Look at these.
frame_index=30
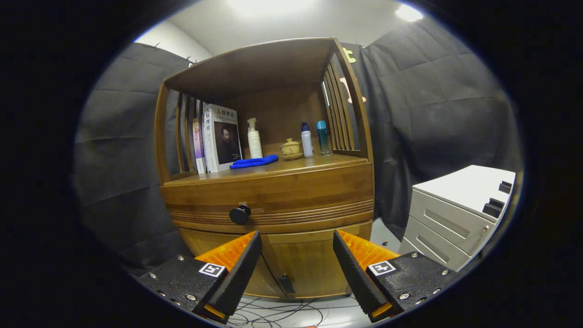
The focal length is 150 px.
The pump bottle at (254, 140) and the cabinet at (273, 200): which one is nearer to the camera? Looks like the cabinet.
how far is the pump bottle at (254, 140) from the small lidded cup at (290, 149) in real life approx 15.0 cm
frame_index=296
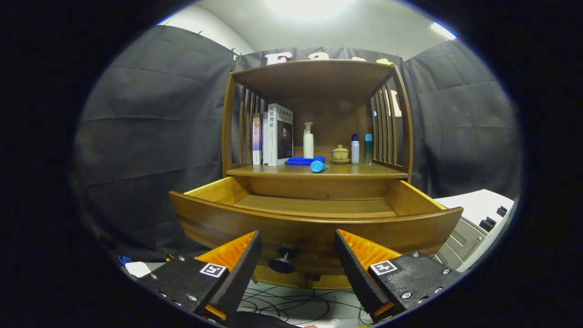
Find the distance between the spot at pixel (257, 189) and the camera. About 55.8 cm from the camera.
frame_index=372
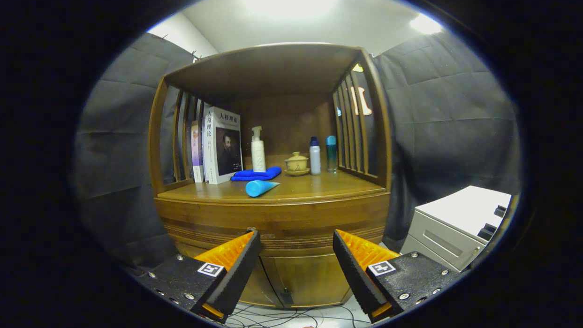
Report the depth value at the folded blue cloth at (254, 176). Estimated at 47.6 cm.
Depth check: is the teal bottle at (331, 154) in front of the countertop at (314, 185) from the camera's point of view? no
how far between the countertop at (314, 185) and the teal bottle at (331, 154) About 22.0 cm apart.
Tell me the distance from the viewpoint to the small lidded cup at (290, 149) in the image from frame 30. Maybe 53.1 cm.
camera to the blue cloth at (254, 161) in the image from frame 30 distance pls It's about 51.3 cm away.
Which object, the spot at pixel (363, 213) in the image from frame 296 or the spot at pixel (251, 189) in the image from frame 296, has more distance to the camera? The spot at pixel (251, 189) in the image from frame 296 is the more distant one.
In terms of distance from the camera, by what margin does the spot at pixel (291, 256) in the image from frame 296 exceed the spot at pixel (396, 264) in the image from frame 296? Around 12.4 cm, I think.
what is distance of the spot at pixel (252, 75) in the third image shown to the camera I'd estimate 39.4 cm.
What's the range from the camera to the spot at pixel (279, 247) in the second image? Its depth is about 18.5 cm.
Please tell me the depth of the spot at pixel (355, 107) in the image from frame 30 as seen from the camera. Approximately 28.3 cm.
